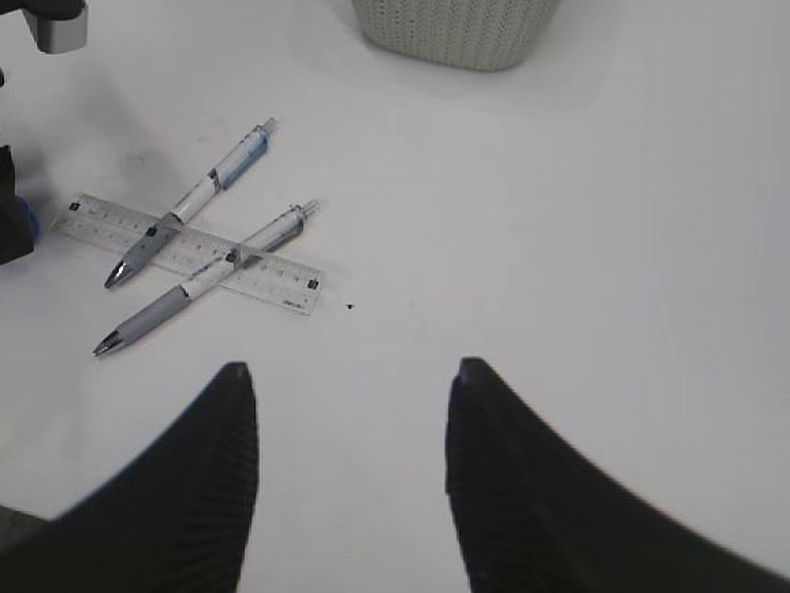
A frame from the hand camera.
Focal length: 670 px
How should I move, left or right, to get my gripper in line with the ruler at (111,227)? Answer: left
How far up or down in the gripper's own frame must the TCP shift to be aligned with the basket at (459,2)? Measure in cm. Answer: 3.5 up
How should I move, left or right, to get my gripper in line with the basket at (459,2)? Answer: right
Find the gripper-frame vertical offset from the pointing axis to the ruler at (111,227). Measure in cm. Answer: 8.2 down
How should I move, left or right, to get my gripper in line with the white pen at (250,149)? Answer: left
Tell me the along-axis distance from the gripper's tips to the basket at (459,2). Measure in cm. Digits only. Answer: 33.3
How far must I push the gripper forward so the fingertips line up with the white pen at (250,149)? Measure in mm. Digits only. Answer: 313
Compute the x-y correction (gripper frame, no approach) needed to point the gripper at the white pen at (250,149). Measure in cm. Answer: 5.7 left, then 5.1 down
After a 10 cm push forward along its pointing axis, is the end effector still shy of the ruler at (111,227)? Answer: Yes.
